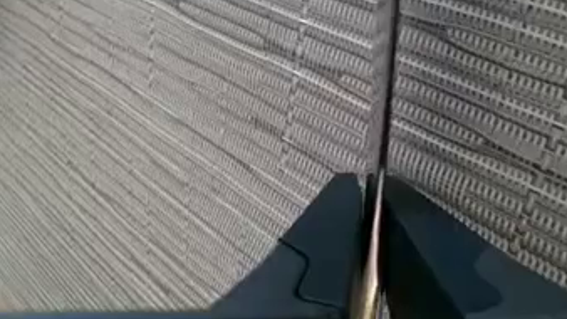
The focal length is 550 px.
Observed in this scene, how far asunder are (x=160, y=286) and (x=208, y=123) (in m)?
0.070

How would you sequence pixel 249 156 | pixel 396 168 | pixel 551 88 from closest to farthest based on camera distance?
pixel 551 88 < pixel 396 168 < pixel 249 156

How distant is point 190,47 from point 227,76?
1.6cm

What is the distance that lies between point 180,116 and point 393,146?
7.6 centimetres

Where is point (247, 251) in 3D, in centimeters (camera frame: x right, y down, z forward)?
(-1.0, 2.5, 15.4)

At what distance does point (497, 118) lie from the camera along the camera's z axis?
0.089m

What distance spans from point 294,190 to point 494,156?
0.055 meters

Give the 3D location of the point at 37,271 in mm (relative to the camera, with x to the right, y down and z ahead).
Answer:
(-118, 53, 276)

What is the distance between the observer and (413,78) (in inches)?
3.92

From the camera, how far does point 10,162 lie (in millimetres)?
269

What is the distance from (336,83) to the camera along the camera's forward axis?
11.6cm

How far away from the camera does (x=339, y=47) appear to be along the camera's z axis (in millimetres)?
112

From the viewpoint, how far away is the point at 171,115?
16.5 centimetres

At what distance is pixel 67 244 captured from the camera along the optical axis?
0.797 ft

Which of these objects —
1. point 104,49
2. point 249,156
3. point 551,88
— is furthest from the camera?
point 104,49

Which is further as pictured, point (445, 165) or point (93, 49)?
point (93, 49)

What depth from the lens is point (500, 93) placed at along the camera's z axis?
88 mm

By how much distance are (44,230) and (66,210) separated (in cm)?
3.2

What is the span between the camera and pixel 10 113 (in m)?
0.255

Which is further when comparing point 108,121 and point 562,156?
point 108,121

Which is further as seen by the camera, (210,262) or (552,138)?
(210,262)

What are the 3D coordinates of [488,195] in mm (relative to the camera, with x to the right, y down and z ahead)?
(36, 6, 95)
